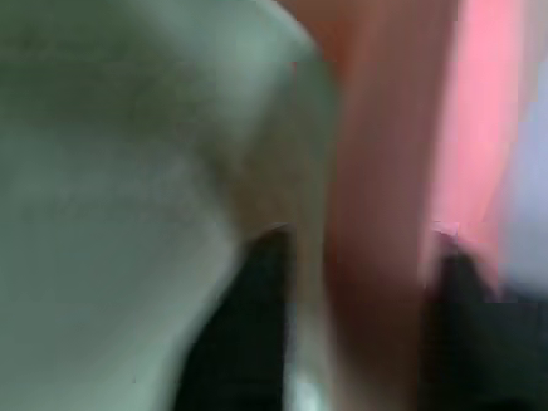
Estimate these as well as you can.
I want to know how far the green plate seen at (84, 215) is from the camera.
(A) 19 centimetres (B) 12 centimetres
(B)
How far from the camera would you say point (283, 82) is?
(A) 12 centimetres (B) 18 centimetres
(A)
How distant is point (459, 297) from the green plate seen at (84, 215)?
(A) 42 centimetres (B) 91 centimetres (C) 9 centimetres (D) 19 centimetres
(C)
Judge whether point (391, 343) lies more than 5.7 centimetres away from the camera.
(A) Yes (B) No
(A)
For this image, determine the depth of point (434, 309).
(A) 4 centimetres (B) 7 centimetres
(B)
